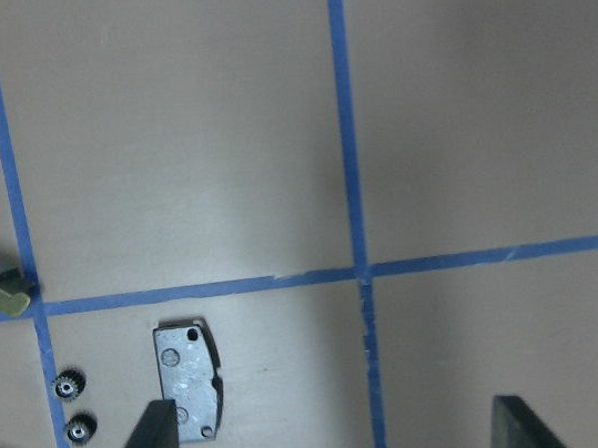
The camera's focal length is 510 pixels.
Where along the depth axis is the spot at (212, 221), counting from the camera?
365 mm.
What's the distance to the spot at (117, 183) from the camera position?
364 mm.
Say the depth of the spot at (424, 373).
377 mm.
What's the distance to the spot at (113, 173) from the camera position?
363 mm.
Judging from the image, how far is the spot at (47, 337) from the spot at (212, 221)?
154 mm.
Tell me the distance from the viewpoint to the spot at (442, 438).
384 mm.
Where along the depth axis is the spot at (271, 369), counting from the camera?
379 mm.
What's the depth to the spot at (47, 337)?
380 mm.
